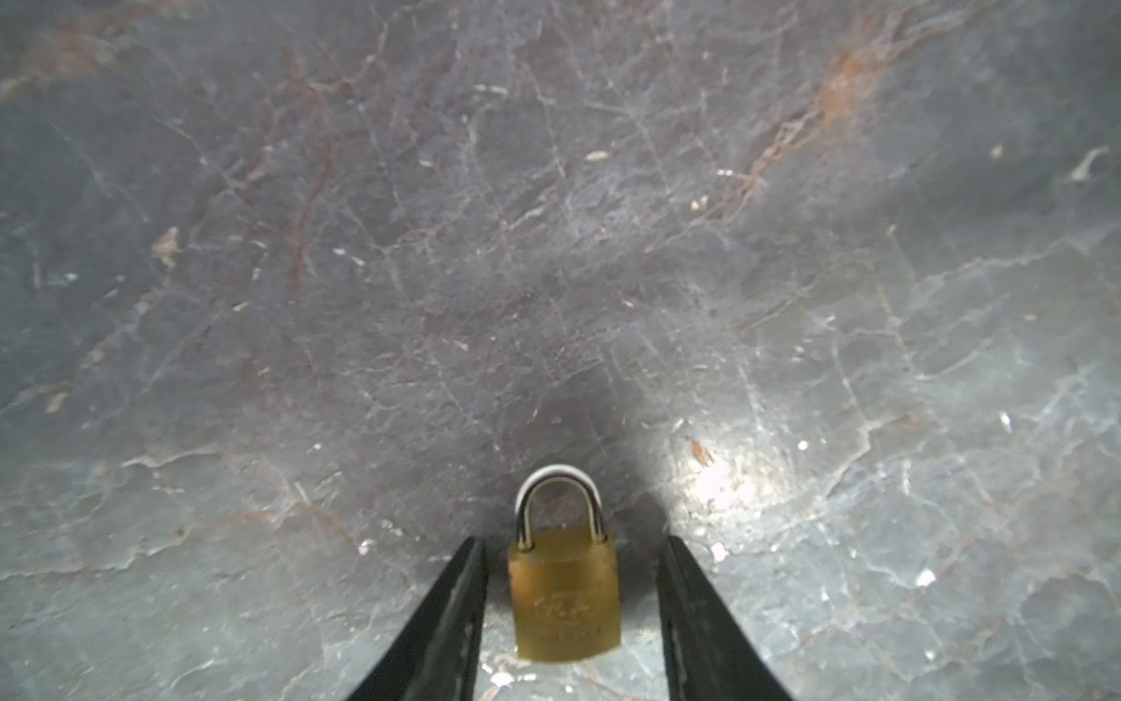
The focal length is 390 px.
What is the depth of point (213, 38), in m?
0.081
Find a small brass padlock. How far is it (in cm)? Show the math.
Pixel: (563, 600)
Edges: (508, 569), (616, 557)
Apparent size = √((616 - 508)² + (569 - 557)²) = 109 px
Actual size ≈ 2.5 cm
Distance from the camera = focal length × actual size / apparent size = 390 × 2.5 / 109 = 8.9 cm
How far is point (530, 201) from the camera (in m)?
0.086
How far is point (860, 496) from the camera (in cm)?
9.5
